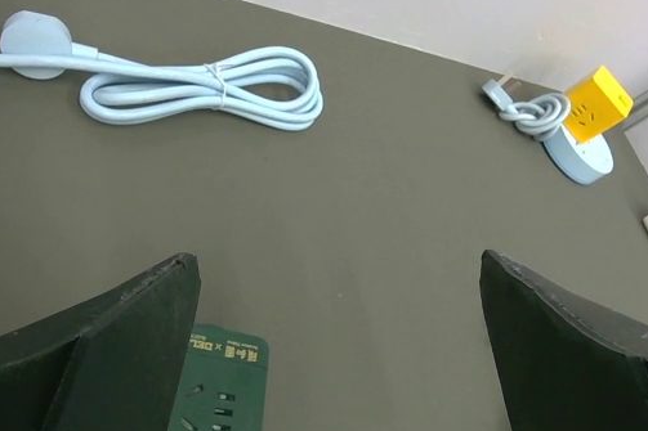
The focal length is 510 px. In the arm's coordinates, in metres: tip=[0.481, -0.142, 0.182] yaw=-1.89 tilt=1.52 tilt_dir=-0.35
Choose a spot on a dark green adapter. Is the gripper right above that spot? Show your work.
Dark green adapter: at (220, 417)
Going straight down, the gripper lands at: (217, 362)
Offset right in the image ≈ 0.005 m
Offset up in the image ≈ -0.022 m
Image right, in the arm's axes = (cos(yaw), sin(yaw)) = (cos(-1.89), sin(-1.89)) = (-0.314, -0.949)
Image up, in the arm's axes = (-sin(yaw), cos(yaw)) = (0.949, -0.314)
Move = offset right × image right + offset up × image up = 0.005 × (-0.314, -0.949) + (-0.022) × (0.949, -0.314) = (-0.022, 0.002) m
Goal = tip + move = (0.481, -0.142) + (-0.022, 0.002) = (0.459, -0.140) m
Length of the move = √((-0.022)² + 0.002²) = 0.022 m
Lined up (within 0.02 m)? 0.022 ≥ 0.02, so no
